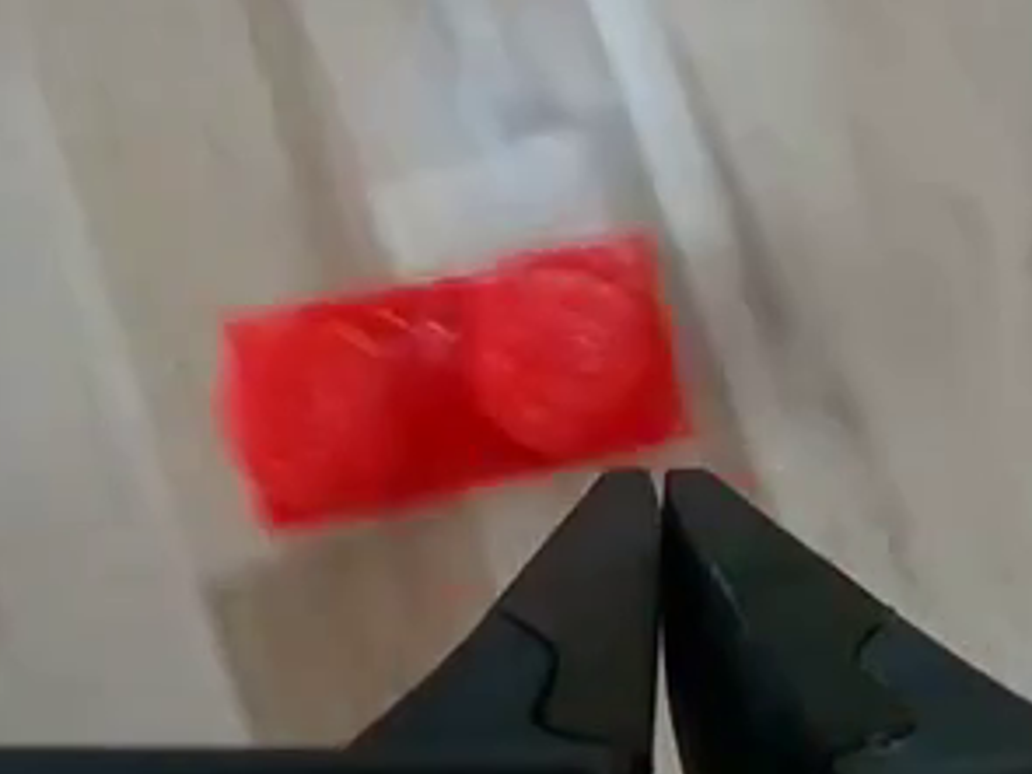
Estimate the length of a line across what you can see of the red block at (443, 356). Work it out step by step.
Physical size ≈ 3.1 cm
Edges: (429, 286), (471, 484)
Apparent size = √((471 - 429)² + (484 - 286)²) = 202 px
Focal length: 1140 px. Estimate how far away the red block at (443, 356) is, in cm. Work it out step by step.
Depth = focal length · physical size / apparent size = 1140 · 3.1 / 202 = 17.5 cm
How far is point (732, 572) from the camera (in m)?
0.081
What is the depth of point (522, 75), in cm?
18.3
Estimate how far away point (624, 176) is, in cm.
18.2
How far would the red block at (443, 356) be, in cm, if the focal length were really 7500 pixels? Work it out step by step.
Depth = focal length · physical size / apparent size = 7500 · 3.1 / 202 = 115.1 cm
